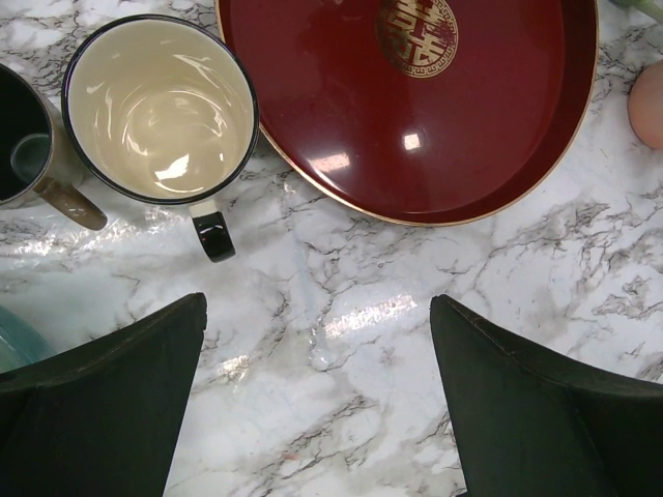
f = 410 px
Distance from the fingertips to the red plate @ (425, 111): 22.5 centimetres.
The forward offset of the mug @ (160, 108) from the gripper's fingertips along the gripper's axis is 16.3 centimetres.
Measured left/right from the fingertips, the mug @ (160, 108) sits 10.8 centimetres to the left.
